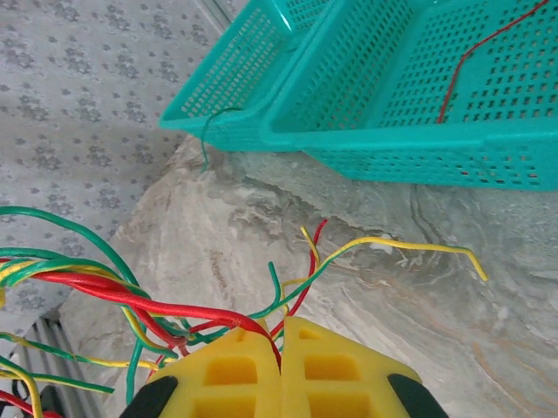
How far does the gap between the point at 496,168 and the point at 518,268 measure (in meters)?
0.070

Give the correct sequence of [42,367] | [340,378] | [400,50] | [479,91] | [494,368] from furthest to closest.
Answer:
[42,367] > [400,50] > [479,91] > [494,368] > [340,378]

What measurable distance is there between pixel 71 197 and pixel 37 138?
11.8cm

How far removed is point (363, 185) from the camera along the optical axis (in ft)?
1.154

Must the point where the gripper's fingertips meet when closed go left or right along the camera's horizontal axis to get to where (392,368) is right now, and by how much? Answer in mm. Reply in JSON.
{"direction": "right", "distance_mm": 21}

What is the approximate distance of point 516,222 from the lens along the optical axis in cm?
24.6

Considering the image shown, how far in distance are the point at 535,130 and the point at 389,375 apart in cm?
15.9

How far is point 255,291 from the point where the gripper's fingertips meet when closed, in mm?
270

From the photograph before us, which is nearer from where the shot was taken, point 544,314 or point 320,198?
point 544,314

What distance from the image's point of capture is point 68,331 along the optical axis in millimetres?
542

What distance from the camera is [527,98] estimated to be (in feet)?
0.965

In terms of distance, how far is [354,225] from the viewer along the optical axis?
1.083 ft

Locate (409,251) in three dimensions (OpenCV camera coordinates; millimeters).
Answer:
(107, 35, 282)

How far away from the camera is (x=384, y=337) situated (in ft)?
0.837

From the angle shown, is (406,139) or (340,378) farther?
(406,139)

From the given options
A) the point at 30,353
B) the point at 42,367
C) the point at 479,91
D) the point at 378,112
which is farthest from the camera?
the point at 30,353

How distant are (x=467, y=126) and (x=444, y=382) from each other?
16.1 cm

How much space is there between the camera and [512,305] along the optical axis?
0.220 meters

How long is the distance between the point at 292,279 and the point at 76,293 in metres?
0.466

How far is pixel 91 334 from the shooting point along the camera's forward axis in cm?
49.7

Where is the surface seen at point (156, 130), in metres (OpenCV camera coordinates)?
(-0.266, -0.171, 0.729)

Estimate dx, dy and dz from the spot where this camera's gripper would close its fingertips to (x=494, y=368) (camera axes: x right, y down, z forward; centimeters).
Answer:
(13.1, 6.3, 11.4)

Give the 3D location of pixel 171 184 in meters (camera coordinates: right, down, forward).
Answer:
(-0.200, -0.046, 0.625)

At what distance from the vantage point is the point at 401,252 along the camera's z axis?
28.6cm

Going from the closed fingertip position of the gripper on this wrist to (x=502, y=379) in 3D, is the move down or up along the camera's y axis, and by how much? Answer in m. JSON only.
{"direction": "down", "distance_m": 0.067}

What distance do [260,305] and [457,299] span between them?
182 mm
